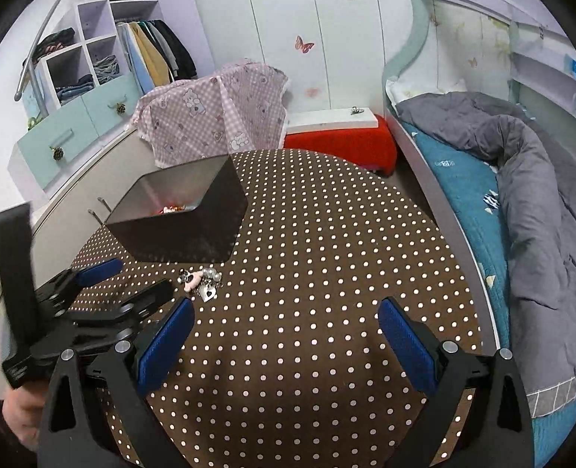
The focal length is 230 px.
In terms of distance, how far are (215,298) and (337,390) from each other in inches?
4.91

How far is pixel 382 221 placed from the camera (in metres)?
0.213

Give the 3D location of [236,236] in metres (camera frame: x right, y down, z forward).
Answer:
(-0.054, 0.003, 0.239)

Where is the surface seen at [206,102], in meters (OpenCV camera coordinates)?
(-0.330, -0.538, 0.788)

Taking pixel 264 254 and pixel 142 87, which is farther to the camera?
pixel 142 87

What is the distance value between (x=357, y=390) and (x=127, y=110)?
130.4 cm

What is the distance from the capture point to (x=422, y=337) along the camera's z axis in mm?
71

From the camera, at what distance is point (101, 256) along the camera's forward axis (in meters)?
0.271

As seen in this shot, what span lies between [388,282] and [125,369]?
0.176 m

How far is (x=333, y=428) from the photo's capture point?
0.102m

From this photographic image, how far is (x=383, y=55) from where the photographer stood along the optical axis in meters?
1.046

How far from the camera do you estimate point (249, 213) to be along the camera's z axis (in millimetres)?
259

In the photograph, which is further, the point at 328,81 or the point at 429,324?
the point at 328,81

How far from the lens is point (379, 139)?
117.8 cm

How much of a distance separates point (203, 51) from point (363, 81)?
1.080m

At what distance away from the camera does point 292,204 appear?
0.837 ft

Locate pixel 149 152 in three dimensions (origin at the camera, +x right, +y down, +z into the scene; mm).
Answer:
(-667, -396, 919)

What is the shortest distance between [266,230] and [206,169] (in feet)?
0.321

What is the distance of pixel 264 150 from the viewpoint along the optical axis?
359 mm

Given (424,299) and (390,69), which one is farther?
(390,69)

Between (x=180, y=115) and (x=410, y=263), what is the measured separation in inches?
40.83

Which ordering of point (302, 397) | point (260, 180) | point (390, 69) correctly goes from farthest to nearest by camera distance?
point (390, 69) > point (260, 180) > point (302, 397)

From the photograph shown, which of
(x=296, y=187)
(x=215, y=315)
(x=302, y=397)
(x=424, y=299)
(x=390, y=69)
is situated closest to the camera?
(x=302, y=397)
